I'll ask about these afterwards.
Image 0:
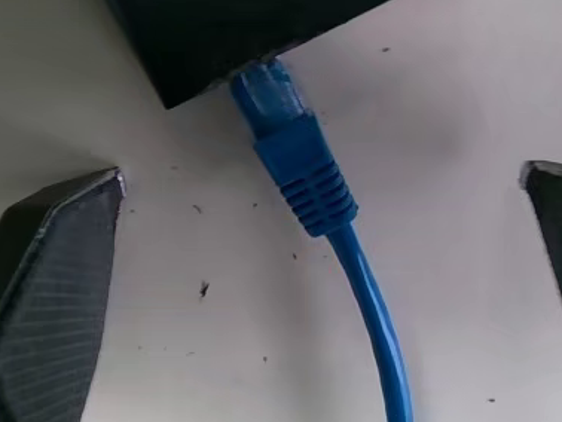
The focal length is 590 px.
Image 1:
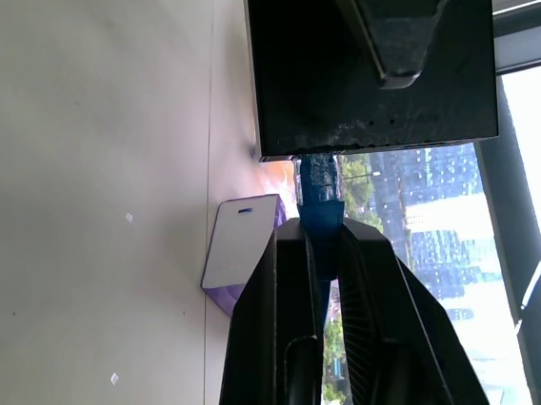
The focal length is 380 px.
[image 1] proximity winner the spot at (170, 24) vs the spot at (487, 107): the spot at (487, 107)
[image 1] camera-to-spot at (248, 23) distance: 9cm
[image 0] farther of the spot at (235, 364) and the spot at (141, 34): the spot at (235, 364)
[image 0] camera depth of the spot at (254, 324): 12cm
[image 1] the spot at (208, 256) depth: 35cm
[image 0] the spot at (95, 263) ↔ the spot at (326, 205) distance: 4cm
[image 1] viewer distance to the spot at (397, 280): 7cm
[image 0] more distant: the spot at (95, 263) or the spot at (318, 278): the spot at (318, 278)
